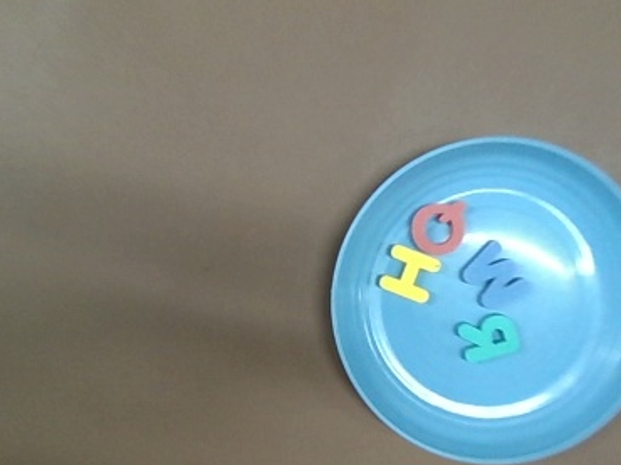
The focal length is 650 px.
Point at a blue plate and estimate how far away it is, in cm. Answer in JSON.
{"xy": [495, 294], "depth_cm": 40.5}
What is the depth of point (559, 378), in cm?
40.8
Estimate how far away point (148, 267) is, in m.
0.410
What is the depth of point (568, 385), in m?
0.406
